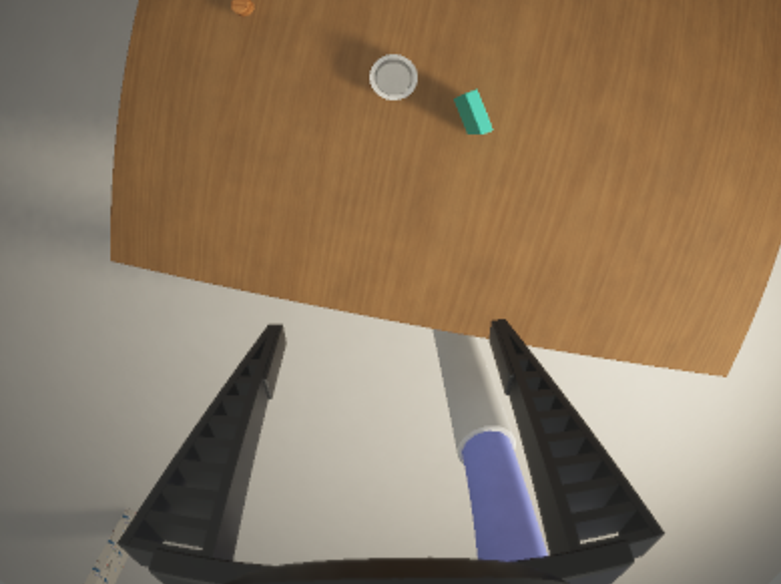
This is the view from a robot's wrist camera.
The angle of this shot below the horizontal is 69 degrees.
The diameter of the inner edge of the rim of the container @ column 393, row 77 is 0.042 metres.
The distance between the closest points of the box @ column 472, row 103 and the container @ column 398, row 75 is 0.045 metres.
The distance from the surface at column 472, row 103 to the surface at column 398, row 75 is 0.106 metres.
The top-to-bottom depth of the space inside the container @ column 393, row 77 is 0.018 metres.
